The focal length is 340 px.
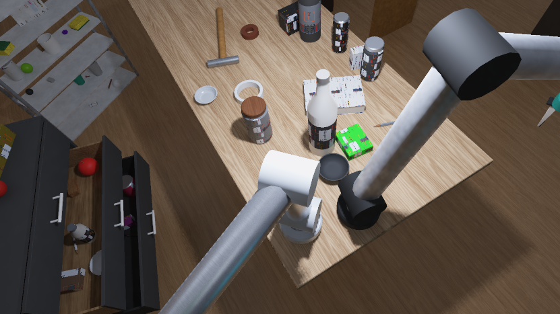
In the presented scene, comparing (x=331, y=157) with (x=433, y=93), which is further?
(x=331, y=157)

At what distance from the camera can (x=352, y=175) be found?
0.80 metres

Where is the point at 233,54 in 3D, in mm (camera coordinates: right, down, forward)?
(-168, -373, 1239)

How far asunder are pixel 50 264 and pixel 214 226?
34.25 inches

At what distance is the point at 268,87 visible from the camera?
3.758 ft

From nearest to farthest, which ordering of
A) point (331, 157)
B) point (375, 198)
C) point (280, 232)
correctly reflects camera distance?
point (375, 198)
point (280, 232)
point (331, 157)

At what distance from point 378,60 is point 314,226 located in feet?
1.84

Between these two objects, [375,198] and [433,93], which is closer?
[433,93]

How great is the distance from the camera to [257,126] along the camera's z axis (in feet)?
3.11

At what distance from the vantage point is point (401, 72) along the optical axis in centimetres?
232.2

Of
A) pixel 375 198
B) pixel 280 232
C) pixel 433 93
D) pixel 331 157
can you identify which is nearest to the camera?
pixel 433 93

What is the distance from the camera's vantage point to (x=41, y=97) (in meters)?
2.08

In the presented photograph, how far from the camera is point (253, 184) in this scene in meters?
0.97

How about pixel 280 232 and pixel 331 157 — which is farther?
pixel 331 157

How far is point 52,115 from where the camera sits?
7.256 feet

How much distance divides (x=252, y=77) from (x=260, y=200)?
0.69m

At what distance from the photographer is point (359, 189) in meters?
0.76

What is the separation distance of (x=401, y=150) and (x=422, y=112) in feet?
0.31

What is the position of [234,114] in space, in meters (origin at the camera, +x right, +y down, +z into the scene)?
(-0.148, -0.138, 1.101)

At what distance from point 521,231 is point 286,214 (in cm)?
157.2

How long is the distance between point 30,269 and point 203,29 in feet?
3.27

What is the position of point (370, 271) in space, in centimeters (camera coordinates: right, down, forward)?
(45.5, 57.9, 169.8)

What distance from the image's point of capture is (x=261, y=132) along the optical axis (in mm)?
981
